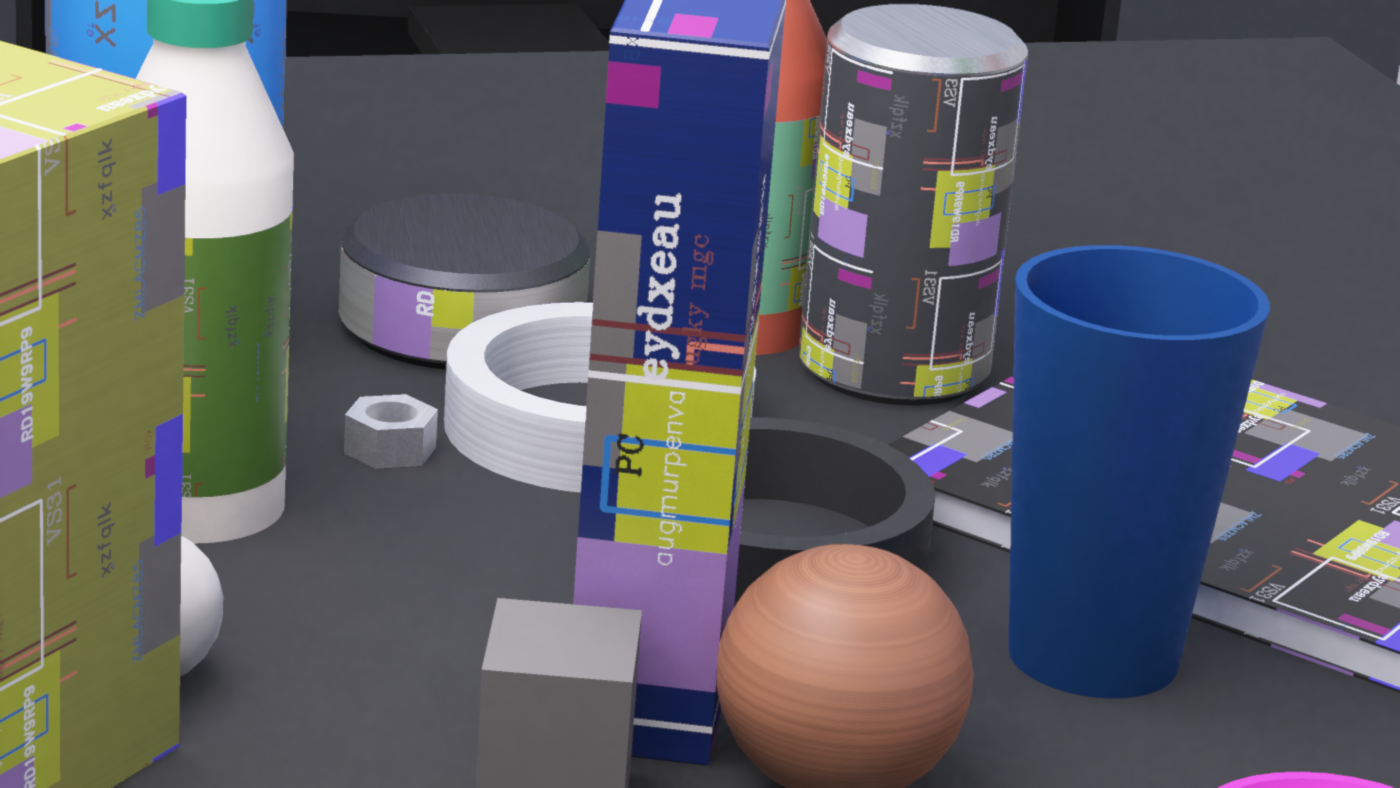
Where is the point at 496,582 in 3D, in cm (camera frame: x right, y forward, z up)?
(-5.9, 97.1, -5.5)

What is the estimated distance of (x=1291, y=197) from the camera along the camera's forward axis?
1.338 metres

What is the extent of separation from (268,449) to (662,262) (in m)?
0.202

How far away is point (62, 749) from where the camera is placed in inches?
32.46

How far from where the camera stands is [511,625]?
0.842m

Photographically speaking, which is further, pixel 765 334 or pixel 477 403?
pixel 765 334

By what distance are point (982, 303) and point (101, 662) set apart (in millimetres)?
382

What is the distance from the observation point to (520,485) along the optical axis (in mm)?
1034

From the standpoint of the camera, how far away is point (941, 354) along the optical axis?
1105 mm

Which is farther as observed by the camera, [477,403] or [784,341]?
[784,341]

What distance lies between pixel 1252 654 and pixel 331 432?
301mm

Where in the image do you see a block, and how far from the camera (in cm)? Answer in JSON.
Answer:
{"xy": [558, 696], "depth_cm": 82.2}

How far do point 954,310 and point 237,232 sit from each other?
0.872 feet

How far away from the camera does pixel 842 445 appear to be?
102.4 cm

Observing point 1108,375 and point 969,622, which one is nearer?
point 1108,375

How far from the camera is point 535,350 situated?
110.0 cm

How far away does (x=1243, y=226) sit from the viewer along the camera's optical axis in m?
1.302

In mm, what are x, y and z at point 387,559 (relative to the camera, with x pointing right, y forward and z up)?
(-92, 980, -49)
